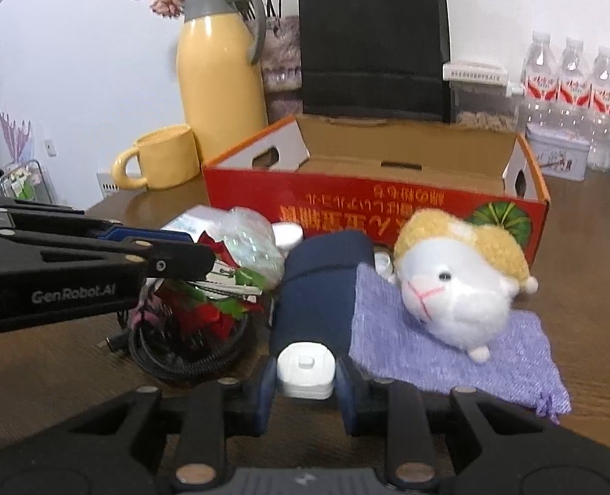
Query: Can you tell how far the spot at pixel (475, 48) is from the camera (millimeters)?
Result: It's 554 mm away.
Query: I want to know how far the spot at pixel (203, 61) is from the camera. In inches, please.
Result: It's roughly 20.2 in from the lens.
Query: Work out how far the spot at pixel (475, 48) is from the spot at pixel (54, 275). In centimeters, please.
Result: My estimate is 70.2 cm.
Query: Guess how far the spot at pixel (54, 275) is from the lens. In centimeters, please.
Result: The camera is 8.7 cm from the spot at pixel (54, 275).
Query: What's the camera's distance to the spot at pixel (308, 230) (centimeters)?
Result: It's about 35.9 cm away.
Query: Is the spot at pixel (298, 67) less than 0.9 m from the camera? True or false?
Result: True
